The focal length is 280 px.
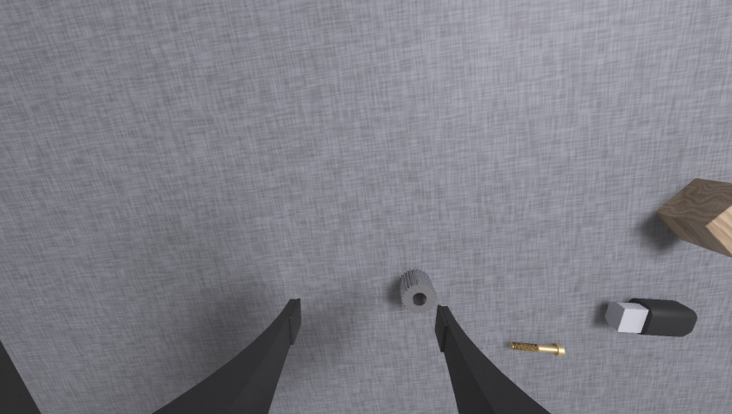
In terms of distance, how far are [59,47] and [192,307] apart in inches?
8.04

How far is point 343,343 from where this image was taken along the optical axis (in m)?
0.242

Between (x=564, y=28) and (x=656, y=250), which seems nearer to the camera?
(x=564, y=28)

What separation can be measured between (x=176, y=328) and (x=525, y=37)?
1.127 feet

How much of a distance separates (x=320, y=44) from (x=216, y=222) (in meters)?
0.148

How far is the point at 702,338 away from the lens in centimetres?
23.2

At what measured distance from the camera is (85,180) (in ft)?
0.690

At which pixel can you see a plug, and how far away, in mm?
(652, 317), 207 mm

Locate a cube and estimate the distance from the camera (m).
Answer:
[702,215], 0.179 m

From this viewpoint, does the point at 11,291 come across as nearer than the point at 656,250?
No

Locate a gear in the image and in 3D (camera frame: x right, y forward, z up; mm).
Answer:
[417, 285], at (36, 201, -55)

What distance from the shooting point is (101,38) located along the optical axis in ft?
0.606

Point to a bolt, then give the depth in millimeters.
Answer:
(539, 348), 231 millimeters

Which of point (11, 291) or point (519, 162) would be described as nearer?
point (519, 162)

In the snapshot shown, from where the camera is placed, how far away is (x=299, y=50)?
18.4cm

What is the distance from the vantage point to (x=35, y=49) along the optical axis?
188mm

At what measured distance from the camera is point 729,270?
0.216 m

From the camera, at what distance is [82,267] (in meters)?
0.230

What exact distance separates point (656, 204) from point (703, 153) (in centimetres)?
4.2

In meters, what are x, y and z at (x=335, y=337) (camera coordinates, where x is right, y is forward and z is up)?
(-0.026, 0.241, -0.111)

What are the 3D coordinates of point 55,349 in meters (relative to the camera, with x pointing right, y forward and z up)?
(-0.276, 0.252, -0.127)
